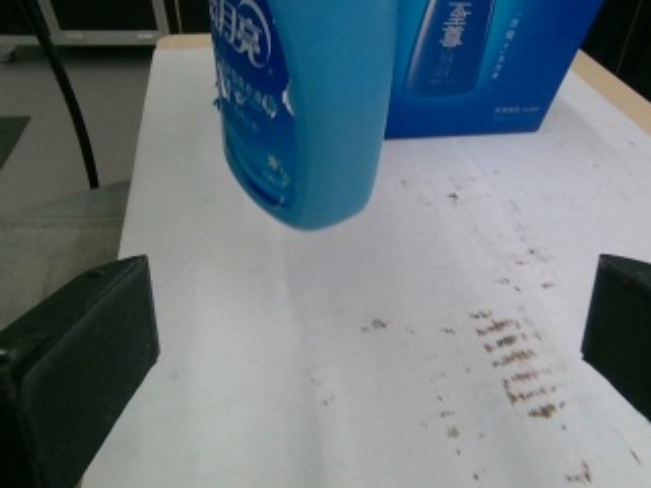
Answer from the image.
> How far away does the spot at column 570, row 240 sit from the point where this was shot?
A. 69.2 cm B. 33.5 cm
B.
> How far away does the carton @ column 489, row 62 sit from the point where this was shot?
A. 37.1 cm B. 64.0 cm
A.
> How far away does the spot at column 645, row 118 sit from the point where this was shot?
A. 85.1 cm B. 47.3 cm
B.
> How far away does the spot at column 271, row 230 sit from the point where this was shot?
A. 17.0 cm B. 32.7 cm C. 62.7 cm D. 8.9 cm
B.
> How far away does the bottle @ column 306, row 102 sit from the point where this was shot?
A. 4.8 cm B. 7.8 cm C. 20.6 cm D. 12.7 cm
D.
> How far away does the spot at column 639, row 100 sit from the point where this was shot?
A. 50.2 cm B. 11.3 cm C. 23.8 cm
A.
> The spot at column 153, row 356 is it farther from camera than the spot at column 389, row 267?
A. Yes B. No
B.
